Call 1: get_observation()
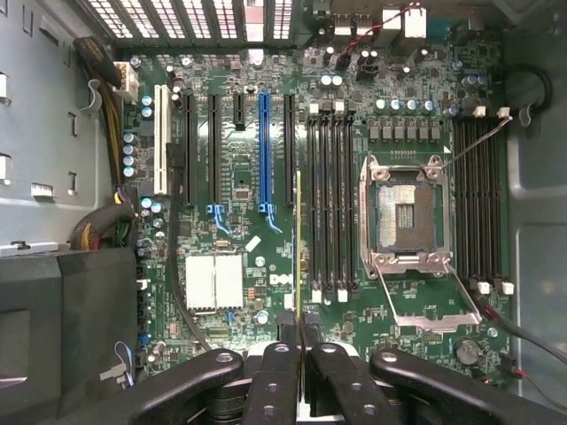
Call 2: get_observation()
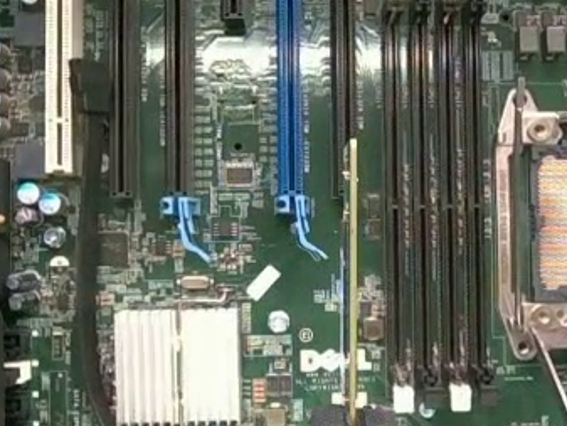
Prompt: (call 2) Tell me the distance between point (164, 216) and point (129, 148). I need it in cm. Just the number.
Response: 2.7

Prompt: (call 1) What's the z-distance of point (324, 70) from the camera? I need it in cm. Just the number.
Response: 29.3

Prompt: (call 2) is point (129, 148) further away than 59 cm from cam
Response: nope

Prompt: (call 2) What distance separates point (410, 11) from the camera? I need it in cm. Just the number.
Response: 24.6

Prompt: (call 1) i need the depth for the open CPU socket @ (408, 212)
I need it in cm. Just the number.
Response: 29.1

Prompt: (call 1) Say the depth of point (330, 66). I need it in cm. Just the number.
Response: 29.3

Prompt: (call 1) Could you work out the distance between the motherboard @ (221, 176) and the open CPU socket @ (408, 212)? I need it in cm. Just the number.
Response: 15.8

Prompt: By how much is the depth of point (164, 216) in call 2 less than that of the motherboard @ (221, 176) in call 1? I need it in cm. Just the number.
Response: 4.3

